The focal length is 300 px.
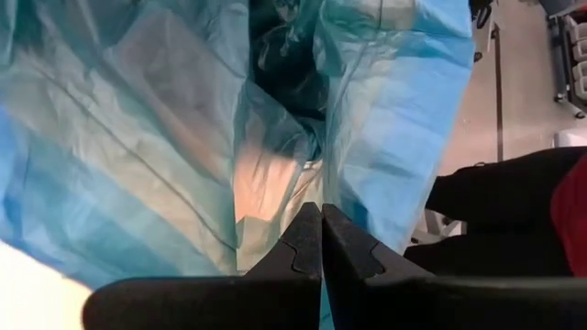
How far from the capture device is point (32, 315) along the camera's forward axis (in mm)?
246

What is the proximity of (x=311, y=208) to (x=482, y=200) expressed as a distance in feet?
3.143

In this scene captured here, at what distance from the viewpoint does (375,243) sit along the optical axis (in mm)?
73

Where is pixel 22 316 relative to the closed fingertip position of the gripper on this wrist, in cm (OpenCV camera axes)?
(-23.5, 10.3, 13.4)

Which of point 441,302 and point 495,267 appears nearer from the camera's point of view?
point 441,302

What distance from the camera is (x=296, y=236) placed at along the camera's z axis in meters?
0.078

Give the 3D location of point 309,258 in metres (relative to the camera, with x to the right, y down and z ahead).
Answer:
(0.003, 0.020, 0.066)

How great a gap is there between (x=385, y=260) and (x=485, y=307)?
2.9 cm

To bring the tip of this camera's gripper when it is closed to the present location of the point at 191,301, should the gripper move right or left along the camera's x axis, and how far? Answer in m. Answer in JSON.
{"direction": "left", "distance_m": 0.022}

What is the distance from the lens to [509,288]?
1.38 inches

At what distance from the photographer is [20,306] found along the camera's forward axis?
244 mm

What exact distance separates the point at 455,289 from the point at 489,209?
3.231ft

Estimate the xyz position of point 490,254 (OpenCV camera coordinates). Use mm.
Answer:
(554, 245, 838)

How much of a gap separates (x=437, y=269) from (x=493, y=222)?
25.5cm

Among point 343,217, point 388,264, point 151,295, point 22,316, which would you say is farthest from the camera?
point 22,316

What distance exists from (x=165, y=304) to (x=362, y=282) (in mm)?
39

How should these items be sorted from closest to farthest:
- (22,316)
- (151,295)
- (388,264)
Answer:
(151,295) → (388,264) → (22,316)

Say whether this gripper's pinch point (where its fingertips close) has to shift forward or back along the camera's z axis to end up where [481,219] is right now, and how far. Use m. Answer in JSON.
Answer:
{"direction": "forward", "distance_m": 0.770}

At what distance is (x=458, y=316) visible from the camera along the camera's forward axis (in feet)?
0.119

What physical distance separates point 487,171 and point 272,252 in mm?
1028

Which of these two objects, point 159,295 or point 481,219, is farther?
point 481,219

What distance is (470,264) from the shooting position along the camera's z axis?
893 millimetres

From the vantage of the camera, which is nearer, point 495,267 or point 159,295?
point 159,295

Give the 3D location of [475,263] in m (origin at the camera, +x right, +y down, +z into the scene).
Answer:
(0.535, 0.283, 0.876)

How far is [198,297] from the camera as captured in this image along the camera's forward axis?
0.034 m

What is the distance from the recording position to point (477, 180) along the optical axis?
92.1 cm

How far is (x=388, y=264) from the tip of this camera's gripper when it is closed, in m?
0.048
